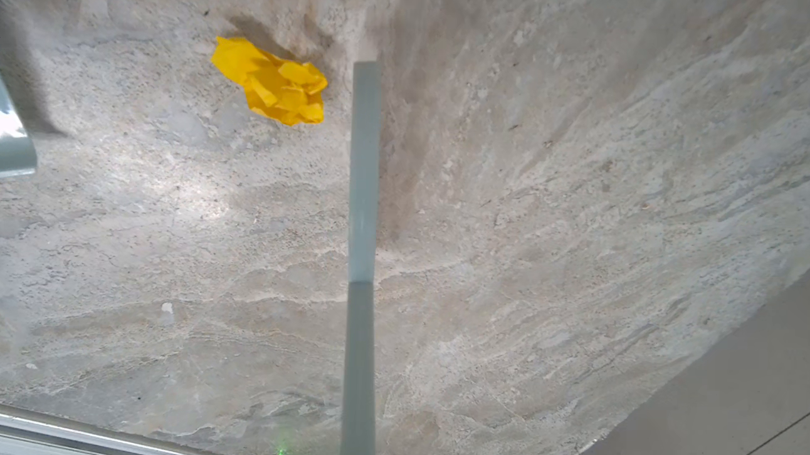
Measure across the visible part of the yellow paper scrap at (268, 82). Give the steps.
Actual size ≈ 4.7 cm
Edges: (212, 61), (322, 103)
Apparent size = √((322 − 212)² + (103 − 61)²) = 118 px
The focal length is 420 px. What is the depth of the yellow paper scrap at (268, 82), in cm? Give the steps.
Distance from the camera = focal length × actual size ÷ apparent size = 420 × 4.7 ÷ 118 = 16.7 cm
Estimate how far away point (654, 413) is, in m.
0.416
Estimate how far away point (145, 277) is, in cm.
21.6
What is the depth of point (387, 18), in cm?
17.4
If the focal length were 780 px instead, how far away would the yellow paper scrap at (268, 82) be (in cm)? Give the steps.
Distance from the camera = focal length × actual size ÷ apparent size = 780 × 4.7 ÷ 118 = 31.1 cm
